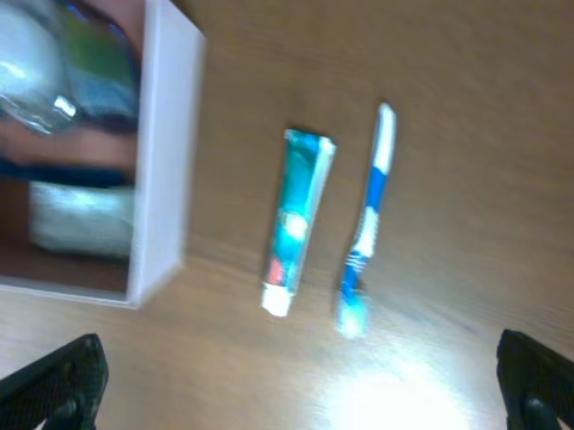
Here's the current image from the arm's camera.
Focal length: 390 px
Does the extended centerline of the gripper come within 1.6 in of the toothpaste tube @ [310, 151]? Yes.
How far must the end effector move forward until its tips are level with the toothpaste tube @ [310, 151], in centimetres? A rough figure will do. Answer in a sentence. Looking down the gripper's axis, the fingertips are behind the toothpaste tube @ [310, 151] by 23 cm.
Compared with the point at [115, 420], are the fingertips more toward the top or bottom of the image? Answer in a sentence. The fingertips are closer to the top edge than the point at [115, 420].
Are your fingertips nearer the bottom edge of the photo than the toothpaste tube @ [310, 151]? Yes.
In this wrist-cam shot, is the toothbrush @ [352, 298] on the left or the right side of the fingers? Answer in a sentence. Relative to my fingers, the toothbrush @ [352, 298] is on my right.
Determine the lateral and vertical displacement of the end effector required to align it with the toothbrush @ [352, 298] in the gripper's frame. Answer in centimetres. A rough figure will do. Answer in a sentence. The in-plane displacement from the gripper axis to the toothbrush @ [352, 298] amounts to 5 cm to the right and 13 cm down.
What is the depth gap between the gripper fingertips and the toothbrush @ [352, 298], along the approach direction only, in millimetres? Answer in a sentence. The forward distance from the fingertips along the gripper's pointing direction to the toothbrush @ [352, 298] is 198 mm.
